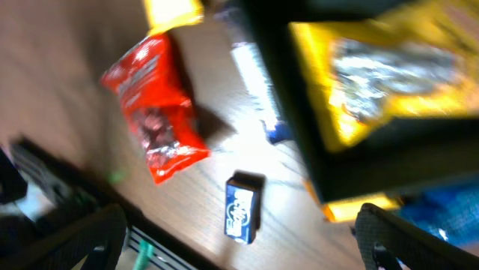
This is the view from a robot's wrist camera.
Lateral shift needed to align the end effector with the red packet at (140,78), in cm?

11.4 cm to the left

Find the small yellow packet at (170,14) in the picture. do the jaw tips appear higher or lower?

Lower

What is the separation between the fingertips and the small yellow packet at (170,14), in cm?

About 21.8 cm

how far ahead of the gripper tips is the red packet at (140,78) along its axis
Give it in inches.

About 8.2 in

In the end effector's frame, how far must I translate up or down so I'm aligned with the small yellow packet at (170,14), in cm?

7.9 cm up

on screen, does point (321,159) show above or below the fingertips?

Above

